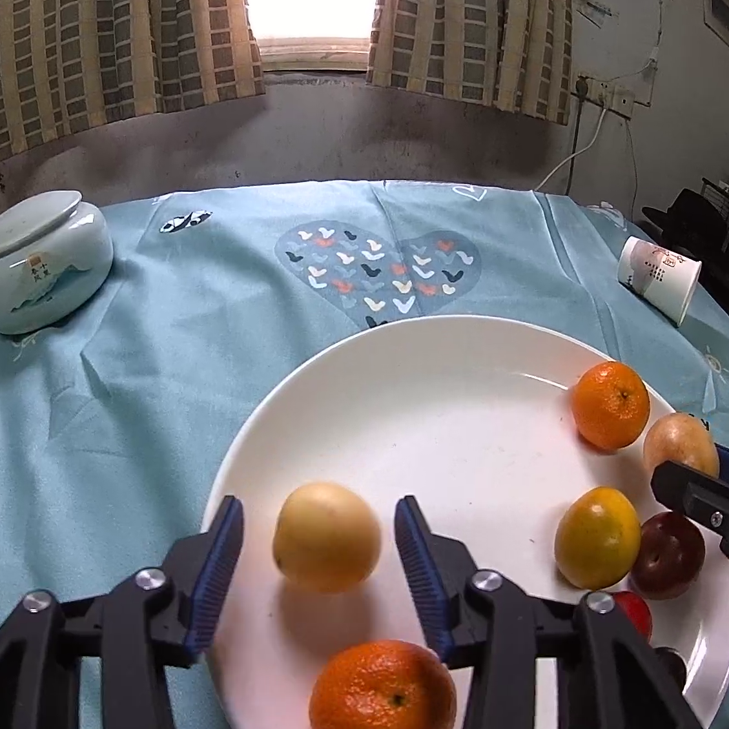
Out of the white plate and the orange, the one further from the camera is the white plate.
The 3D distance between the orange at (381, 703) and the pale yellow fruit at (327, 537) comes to 5.3 cm.
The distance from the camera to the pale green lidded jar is 22.3 cm.
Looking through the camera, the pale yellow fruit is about 11.4 cm away.
